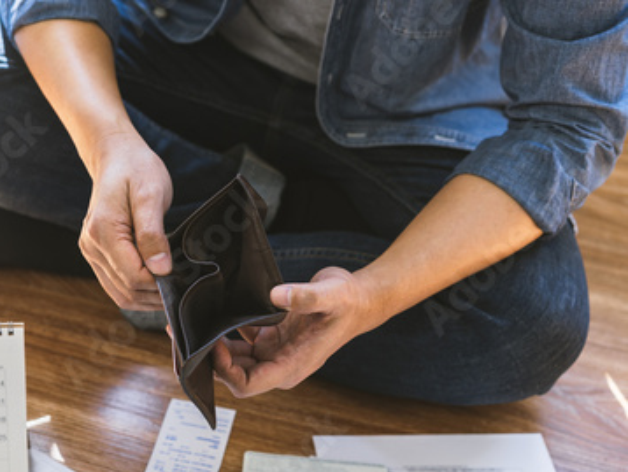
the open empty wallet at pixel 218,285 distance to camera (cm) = 123.5
